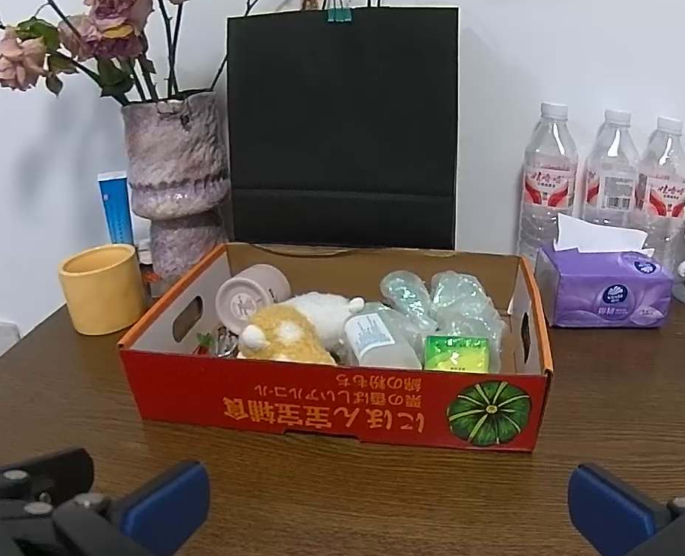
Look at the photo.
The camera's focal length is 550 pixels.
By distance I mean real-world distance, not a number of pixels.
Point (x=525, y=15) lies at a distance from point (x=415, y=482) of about 545 millimeters.
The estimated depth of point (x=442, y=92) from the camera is 536 millimeters.
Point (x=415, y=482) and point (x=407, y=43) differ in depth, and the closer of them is point (x=415, y=482).
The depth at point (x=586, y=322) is 547 millimeters.
